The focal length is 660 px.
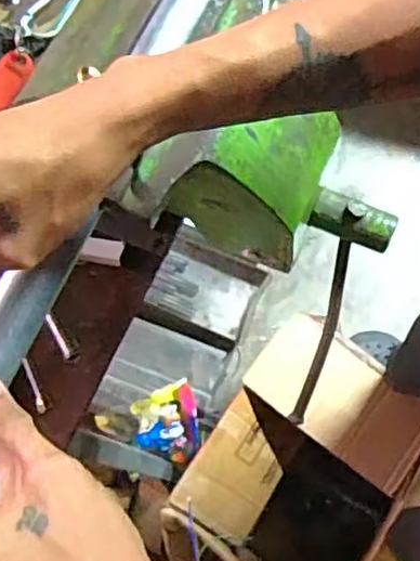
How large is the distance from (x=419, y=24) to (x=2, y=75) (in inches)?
12.46

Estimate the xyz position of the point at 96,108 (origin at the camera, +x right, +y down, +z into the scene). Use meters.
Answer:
(-0.048, -0.075, 0.289)

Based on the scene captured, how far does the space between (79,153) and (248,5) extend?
0.208m

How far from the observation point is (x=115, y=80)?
0.967ft

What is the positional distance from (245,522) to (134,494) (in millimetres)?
246

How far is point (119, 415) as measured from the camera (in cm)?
119.8

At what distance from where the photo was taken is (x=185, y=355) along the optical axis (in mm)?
1212

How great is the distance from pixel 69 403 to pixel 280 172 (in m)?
0.282

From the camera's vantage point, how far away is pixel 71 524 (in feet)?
0.889

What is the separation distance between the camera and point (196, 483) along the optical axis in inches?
40.20

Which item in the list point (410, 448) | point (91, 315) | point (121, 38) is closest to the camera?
point (121, 38)

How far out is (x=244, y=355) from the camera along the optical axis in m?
1.336

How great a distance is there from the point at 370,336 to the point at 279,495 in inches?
14.53

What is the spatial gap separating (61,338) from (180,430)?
1.997 ft

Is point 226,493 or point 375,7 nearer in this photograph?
point 375,7

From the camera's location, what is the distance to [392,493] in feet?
3.181

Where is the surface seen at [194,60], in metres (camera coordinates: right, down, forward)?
(-0.006, -0.098, 0.288)

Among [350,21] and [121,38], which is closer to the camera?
[350,21]

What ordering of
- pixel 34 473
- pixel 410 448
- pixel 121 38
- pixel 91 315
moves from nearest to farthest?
pixel 34 473 → pixel 121 38 → pixel 91 315 → pixel 410 448

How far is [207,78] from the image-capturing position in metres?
0.286

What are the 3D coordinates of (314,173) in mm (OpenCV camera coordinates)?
(77, -78, 470)

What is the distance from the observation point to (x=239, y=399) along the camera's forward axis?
105.3 cm

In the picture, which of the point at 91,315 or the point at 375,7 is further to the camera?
the point at 91,315
